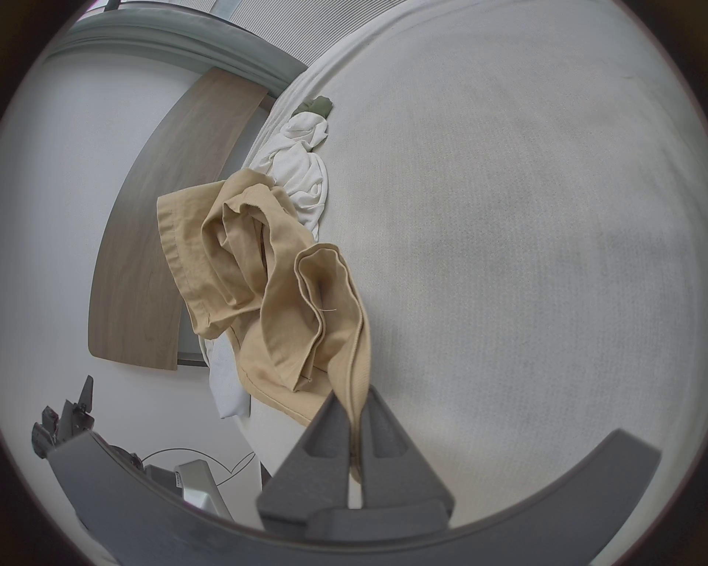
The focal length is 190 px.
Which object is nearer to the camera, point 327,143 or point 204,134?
point 327,143

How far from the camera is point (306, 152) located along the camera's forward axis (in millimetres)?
223

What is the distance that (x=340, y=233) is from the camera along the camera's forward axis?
172 millimetres

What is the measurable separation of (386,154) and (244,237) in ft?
0.473

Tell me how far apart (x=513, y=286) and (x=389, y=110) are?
0.206 m

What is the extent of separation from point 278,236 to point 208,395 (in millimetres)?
993

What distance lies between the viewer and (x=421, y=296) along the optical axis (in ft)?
0.360

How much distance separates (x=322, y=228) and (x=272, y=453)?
28.9cm

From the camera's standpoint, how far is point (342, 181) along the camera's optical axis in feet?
0.609

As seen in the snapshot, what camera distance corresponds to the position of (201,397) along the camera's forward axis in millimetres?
641

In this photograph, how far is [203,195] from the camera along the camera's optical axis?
0.527 feet

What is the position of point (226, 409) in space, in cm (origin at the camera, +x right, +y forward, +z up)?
(-19.9, 23.0, -19.7)

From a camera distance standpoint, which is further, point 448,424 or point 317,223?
point 317,223

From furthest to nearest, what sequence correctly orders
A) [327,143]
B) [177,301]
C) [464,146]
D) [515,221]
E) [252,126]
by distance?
1. [252,126]
2. [177,301]
3. [327,143]
4. [464,146]
5. [515,221]

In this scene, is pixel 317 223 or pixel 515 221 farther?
pixel 317 223

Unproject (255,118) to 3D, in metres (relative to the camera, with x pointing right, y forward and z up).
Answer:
(-0.556, 0.799, 0.942)

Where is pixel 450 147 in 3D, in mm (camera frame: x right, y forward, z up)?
(70, 109, 97)

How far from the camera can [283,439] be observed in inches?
6.79

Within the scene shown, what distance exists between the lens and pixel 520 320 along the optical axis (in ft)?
0.234

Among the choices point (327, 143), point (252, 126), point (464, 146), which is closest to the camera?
point (464, 146)

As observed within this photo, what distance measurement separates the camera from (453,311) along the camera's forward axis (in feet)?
0.313

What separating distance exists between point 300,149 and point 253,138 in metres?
1.004

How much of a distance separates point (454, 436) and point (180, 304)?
0.866 metres
